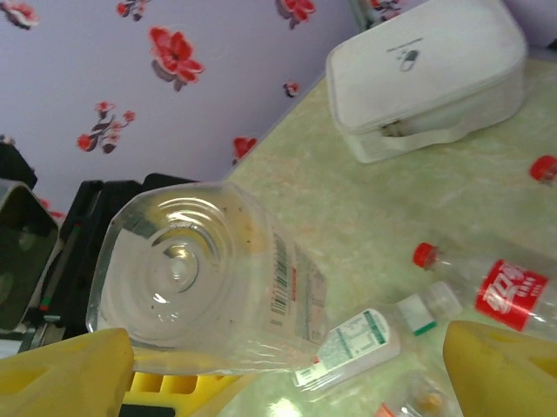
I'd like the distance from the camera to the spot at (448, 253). approx. 426 mm
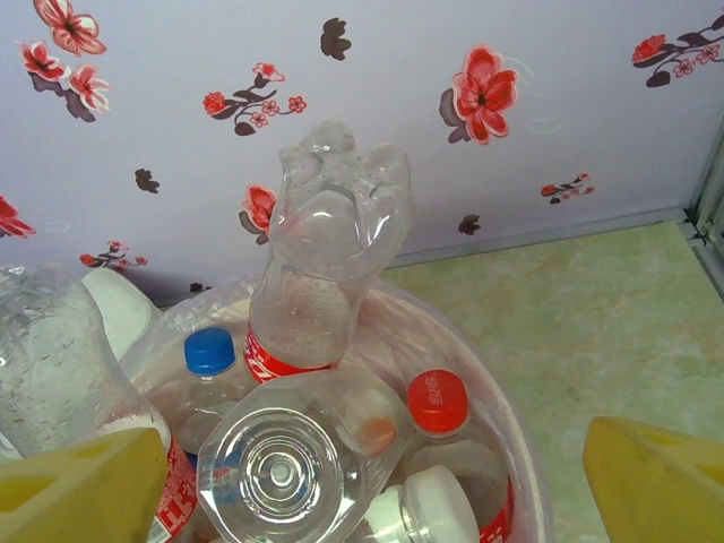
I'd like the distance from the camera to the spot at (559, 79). approx. 482 mm
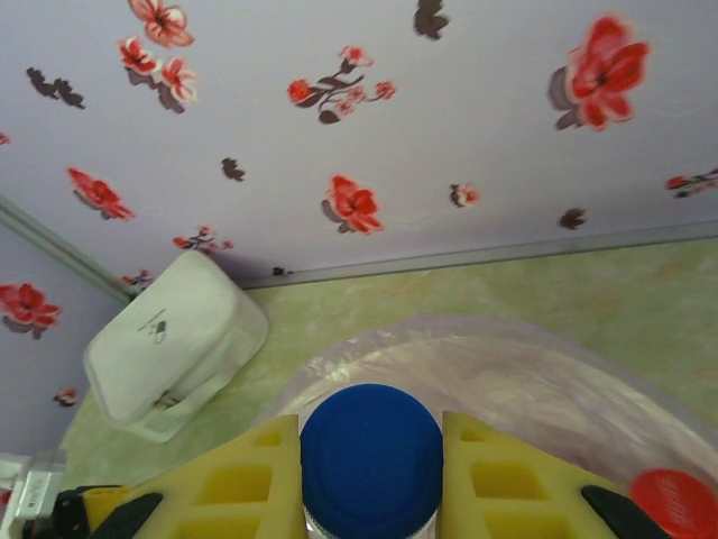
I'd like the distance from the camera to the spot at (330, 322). approx. 664 mm
